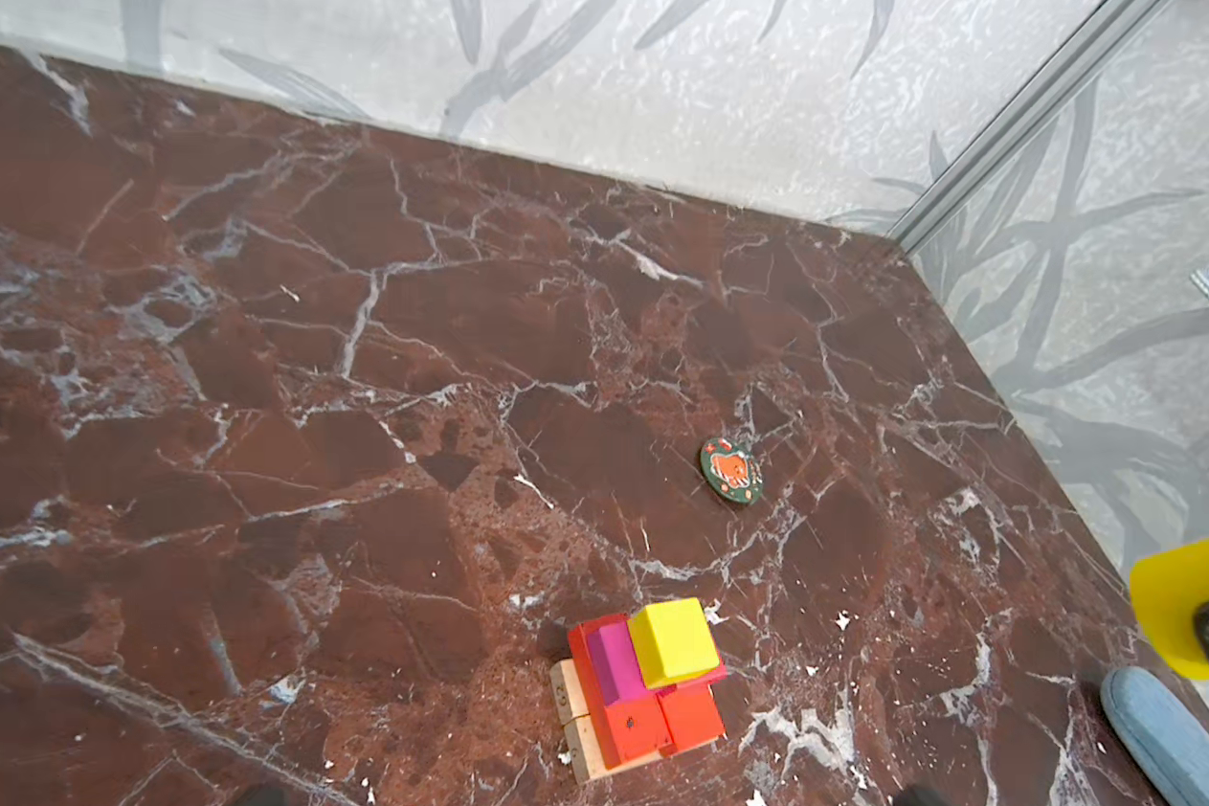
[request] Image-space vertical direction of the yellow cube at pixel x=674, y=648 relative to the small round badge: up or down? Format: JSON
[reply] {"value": "down"}
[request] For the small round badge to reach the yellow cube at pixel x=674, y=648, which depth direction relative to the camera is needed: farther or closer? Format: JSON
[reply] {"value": "closer"}
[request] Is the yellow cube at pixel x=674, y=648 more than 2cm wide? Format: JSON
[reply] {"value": true}
